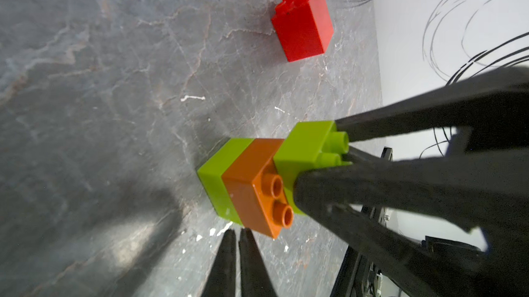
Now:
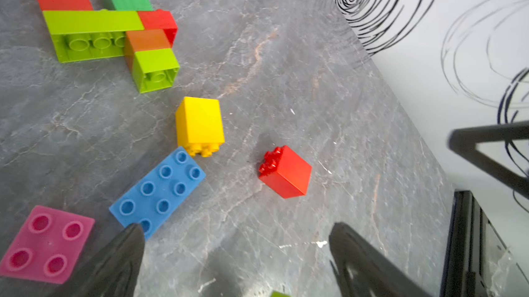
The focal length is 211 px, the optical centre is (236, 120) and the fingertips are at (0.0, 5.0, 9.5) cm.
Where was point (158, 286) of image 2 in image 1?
[122, 58]
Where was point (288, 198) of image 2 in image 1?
[293, 62]
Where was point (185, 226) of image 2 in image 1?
[176, 4]
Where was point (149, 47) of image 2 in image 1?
out of view
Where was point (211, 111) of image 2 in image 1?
out of view
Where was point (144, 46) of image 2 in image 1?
out of view
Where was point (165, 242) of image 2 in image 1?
[144, 4]
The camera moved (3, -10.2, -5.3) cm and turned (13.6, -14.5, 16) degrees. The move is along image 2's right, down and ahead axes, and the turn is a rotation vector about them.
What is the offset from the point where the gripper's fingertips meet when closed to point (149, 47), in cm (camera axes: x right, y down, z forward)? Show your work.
In image 1: out of view, so can't triangulate
Depth by eye ≈ 17.7 cm
Right of the camera ≈ -7.4 cm
Down from the camera ≈ -5.7 cm
From the fingertips = (right, down, depth) - fingertips = (-7.4, -5.7, 17.7) - (0.0, 5.0, 9.5) = (-7.4, -10.7, 8.2) cm
Between the fingers? no
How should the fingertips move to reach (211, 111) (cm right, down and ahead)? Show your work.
In image 1: out of view, so can't triangulate
Depth by eye ≈ 18.7 cm
Right of the camera = (x - centre x) * depth / focal length = (211 - 236) * 18.7 / 211 = -2.2 cm
Down from the camera = (y - centre y) * depth / focal length = (111 - 120) * 18.7 / 211 = -0.8 cm
From the fingertips = (right, down, depth) - fingertips = (-2.2, -0.8, 18.7) - (0.0, 5.0, 9.5) = (-2.2, -5.8, 9.2) cm
Between the fingers? no
